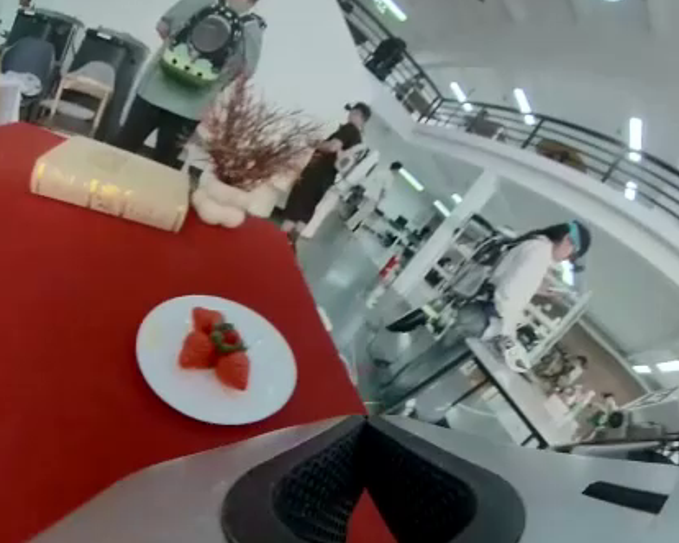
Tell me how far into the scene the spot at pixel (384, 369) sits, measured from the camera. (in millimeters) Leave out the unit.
1673

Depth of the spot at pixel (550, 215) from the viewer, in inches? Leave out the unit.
98.3

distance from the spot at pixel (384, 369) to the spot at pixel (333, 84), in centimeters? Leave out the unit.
314.7

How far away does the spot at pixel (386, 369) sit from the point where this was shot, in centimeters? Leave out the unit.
166.3

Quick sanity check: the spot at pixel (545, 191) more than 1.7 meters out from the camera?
yes

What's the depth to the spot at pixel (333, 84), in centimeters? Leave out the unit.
265.1

